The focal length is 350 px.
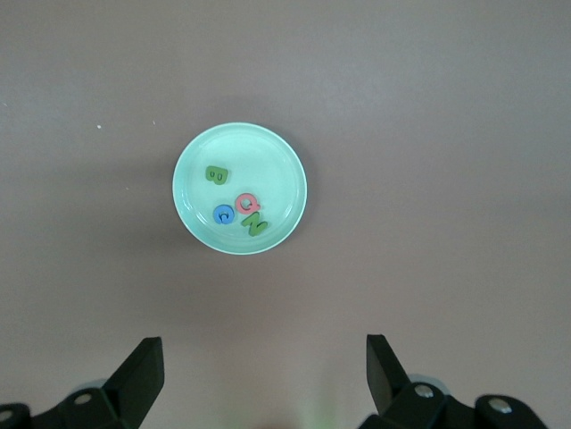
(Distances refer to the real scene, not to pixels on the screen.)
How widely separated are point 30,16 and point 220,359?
1.954 feet

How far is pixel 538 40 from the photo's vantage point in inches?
19.12

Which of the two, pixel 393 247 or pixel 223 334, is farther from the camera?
pixel 223 334

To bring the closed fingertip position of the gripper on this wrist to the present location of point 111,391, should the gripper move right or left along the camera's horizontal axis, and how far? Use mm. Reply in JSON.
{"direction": "left", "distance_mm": 47}

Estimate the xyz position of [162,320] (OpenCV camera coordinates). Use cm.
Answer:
(-21.5, 18.0, 59.4)

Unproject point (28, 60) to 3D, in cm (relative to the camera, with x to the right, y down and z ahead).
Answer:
(-36.5, -21.8, 48.1)

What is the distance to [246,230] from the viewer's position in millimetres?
547

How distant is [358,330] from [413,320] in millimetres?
98

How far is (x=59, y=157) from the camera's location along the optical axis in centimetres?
51.7

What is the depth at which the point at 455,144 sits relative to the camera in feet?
1.71

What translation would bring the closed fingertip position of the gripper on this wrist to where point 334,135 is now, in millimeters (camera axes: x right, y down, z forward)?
(80, -180, 352)

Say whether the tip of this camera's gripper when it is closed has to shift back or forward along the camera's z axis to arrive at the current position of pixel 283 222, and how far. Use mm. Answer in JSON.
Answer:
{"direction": "forward", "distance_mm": 378}

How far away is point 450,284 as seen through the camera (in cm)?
58.5

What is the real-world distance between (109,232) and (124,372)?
0.49m

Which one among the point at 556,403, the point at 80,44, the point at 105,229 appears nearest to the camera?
the point at 80,44

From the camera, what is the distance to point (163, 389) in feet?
2.07

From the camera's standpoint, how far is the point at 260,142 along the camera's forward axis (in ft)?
1.68

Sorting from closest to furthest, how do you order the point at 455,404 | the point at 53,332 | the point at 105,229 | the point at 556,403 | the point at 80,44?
the point at 455,404 < the point at 80,44 < the point at 105,229 < the point at 53,332 < the point at 556,403

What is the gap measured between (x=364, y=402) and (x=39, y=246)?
2.075ft

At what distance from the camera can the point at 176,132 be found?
511 mm

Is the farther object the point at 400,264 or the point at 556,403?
the point at 556,403

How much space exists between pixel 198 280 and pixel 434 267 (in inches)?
15.58

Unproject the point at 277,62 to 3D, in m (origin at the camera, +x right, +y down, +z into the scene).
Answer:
(-0.015, -0.218, 0.488)

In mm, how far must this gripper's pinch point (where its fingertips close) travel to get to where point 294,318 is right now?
449

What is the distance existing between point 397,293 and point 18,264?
633 mm

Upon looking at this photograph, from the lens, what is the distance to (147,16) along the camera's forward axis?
470 mm

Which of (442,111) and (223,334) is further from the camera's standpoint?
(223,334)
